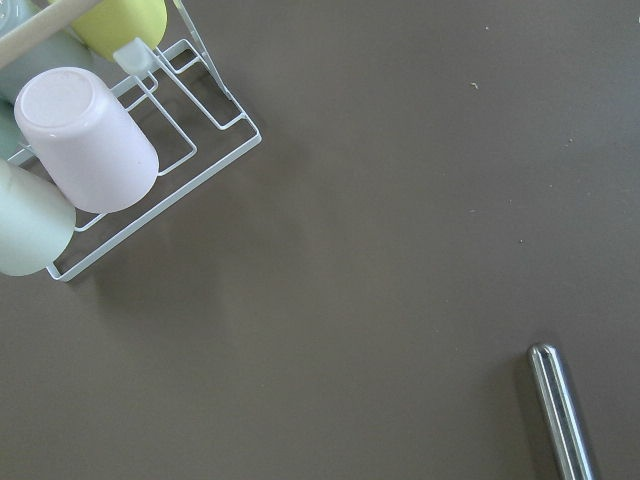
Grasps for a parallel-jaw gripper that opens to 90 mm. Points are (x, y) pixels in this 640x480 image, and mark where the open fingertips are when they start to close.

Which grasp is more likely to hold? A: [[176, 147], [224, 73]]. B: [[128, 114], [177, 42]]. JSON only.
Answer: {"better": "B", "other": "misses"}

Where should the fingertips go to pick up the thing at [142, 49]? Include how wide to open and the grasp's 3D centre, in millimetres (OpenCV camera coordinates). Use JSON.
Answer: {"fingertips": [[122, 100], [164, 45]], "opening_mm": 48, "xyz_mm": [-122, -117, 320]}

